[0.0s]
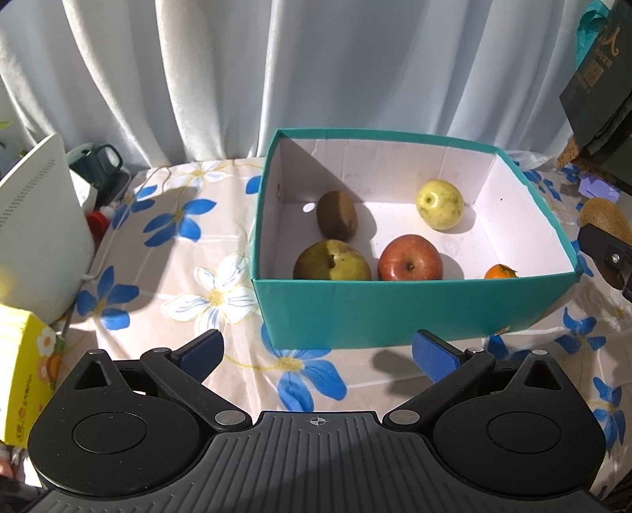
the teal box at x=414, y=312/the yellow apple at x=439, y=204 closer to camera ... The teal box
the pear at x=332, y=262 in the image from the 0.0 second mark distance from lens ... 251 mm
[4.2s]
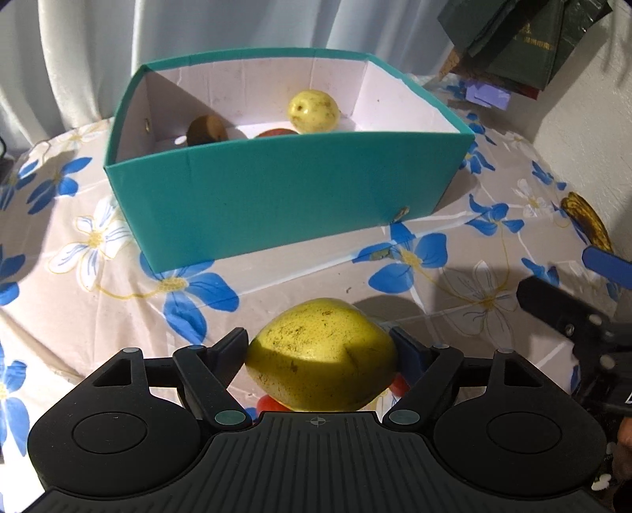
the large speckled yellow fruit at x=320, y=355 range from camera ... 113 mm
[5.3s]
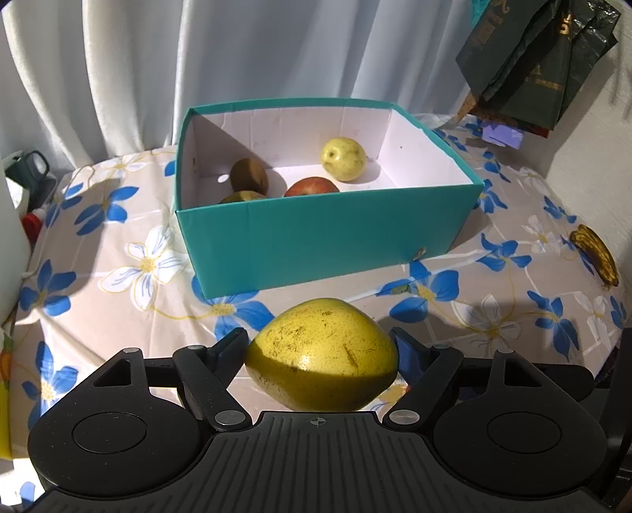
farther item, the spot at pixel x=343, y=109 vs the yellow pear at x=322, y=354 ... The spot at pixel x=343, y=109
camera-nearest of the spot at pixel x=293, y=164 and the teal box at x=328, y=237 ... The teal box at x=328, y=237
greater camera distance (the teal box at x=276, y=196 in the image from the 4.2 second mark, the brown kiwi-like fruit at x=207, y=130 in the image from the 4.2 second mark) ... The brown kiwi-like fruit
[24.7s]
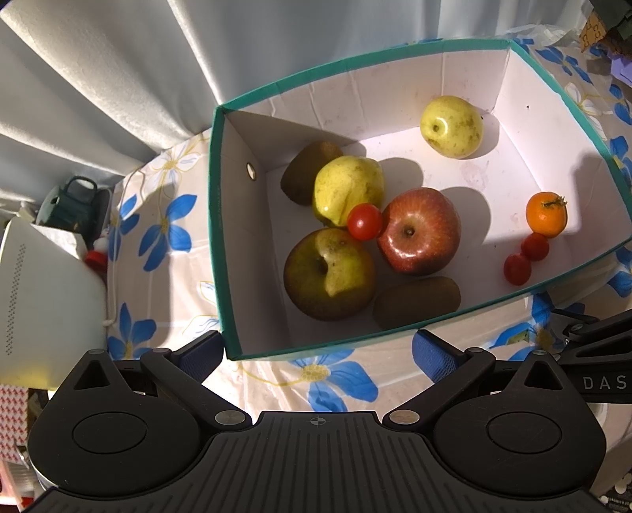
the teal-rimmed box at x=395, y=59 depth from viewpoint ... 203 mm
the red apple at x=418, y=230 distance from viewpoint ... 203 mm
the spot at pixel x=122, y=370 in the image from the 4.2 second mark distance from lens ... 77 mm
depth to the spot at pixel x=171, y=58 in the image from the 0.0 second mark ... 289 mm
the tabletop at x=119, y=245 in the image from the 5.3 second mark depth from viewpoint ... 293 mm
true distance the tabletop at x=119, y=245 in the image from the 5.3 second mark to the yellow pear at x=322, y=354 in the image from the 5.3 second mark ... 305 mm
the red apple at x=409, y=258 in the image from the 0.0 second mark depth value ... 262 mm
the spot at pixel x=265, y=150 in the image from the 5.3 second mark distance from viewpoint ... 386 mm
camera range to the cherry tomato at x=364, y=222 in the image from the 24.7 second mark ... 208 mm
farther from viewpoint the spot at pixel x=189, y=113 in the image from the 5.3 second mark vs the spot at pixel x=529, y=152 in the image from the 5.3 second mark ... The spot at pixel x=529, y=152 in the image from the 5.3 second mark
